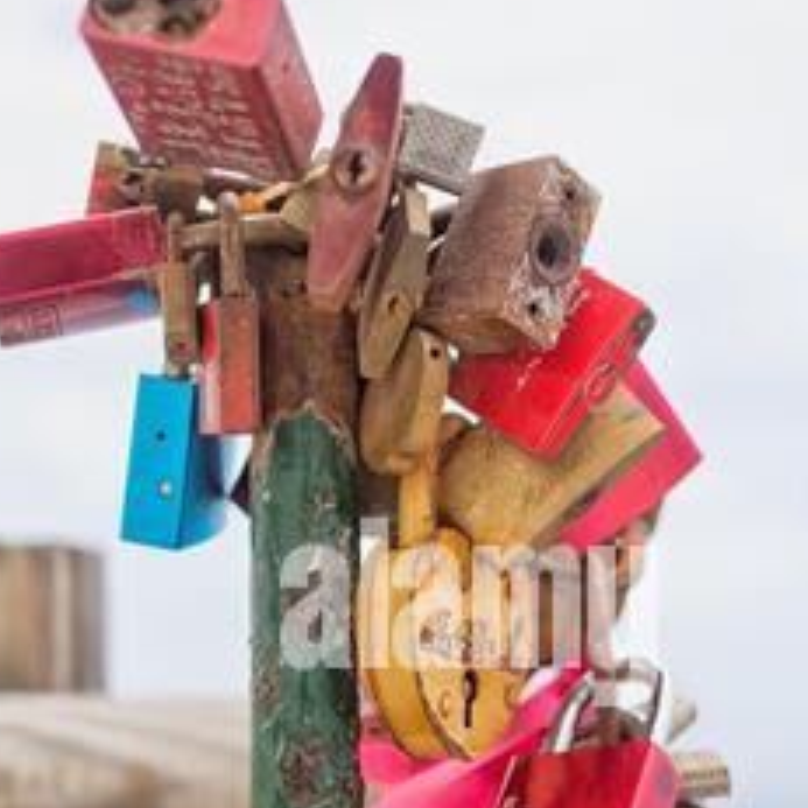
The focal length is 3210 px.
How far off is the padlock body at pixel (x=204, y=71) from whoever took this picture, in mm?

Looks like 659 millimetres.

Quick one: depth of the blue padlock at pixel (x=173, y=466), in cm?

Roughly 71.5 centimetres from the viewpoint.

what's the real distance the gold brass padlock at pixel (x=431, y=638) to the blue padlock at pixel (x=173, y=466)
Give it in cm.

Just about 7.0 centimetres.

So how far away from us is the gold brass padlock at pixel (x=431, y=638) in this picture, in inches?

I'd estimate 27.7 inches.

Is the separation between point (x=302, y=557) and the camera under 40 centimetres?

No.

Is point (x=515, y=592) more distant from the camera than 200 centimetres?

No.

